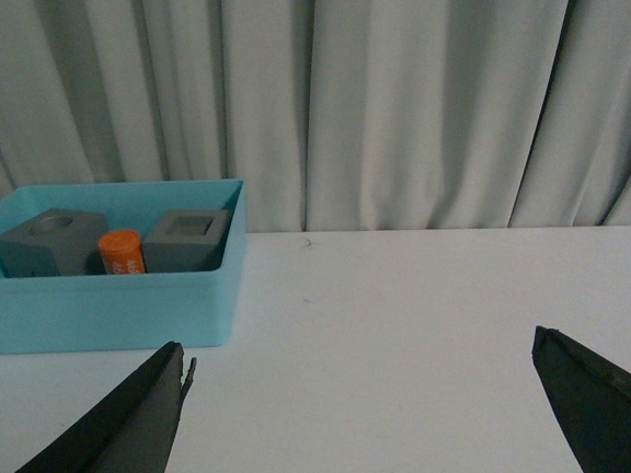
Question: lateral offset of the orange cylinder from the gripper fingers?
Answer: Left 220 mm

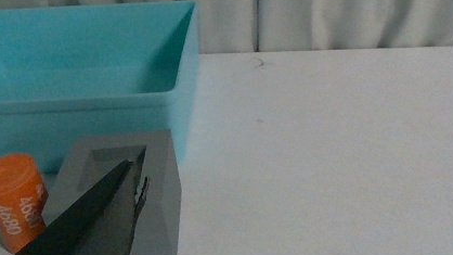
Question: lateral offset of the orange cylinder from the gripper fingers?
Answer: Left 211 mm

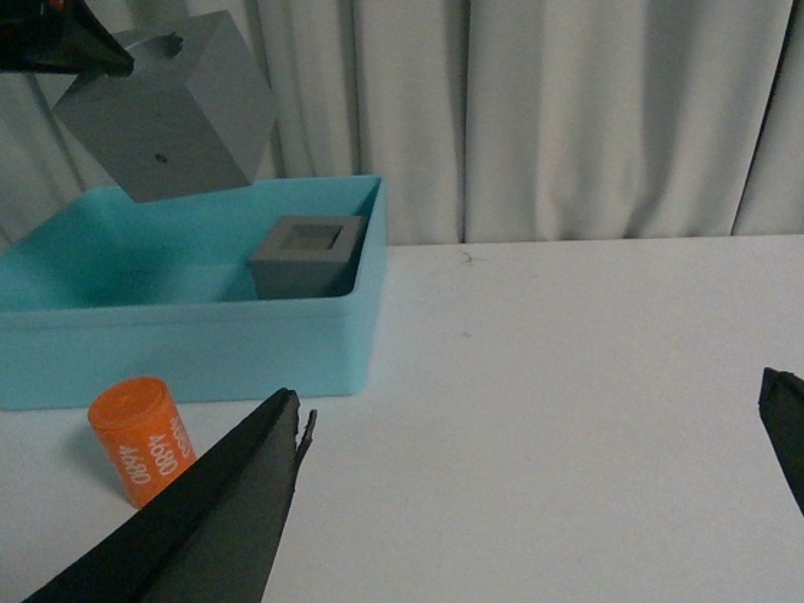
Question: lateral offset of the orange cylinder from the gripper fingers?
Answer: Left 207 mm

